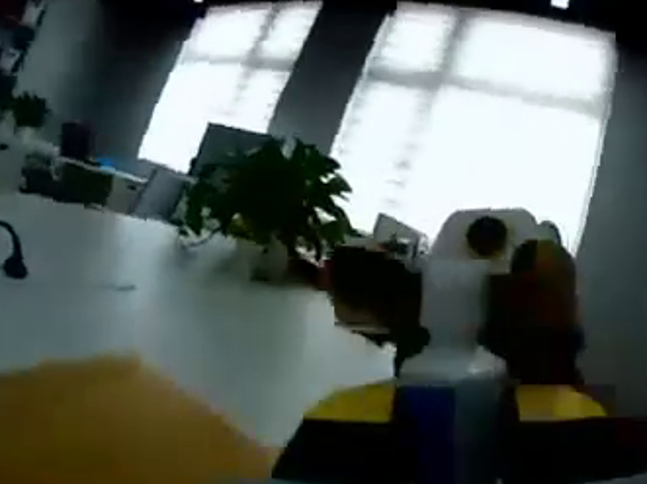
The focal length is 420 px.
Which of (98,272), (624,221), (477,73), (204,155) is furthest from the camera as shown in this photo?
(204,155)

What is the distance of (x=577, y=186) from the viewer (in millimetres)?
2250

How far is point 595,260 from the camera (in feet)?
6.923

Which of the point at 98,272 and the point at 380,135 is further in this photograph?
the point at 380,135

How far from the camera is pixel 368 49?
3.087 metres

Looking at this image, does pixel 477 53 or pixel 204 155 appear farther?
pixel 204 155

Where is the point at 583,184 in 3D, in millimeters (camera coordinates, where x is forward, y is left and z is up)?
(2230, -1648, 359)

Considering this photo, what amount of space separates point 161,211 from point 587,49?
3166 mm

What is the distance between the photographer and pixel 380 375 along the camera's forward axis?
58.9 cm

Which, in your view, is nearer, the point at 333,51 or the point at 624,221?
the point at 624,221

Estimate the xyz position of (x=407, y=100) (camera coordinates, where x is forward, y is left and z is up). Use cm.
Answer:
(292.3, -60.6, 106.8)

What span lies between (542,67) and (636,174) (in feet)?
3.420

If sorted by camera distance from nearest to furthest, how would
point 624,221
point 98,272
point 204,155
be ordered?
point 98,272 < point 624,221 < point 204,155

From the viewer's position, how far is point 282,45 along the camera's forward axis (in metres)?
3.564

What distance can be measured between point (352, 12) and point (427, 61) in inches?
36.11

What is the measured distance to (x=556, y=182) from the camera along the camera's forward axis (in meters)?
2.326

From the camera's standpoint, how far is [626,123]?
2.062 meters

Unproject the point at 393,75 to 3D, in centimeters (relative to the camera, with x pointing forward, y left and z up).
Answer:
(300.6, -51.0, 130.8)

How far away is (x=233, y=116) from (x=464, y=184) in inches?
89.24

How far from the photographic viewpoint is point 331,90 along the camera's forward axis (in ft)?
10.474

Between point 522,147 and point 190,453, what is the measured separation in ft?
9.013

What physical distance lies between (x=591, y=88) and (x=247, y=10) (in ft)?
11.550

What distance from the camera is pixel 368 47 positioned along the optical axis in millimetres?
3089
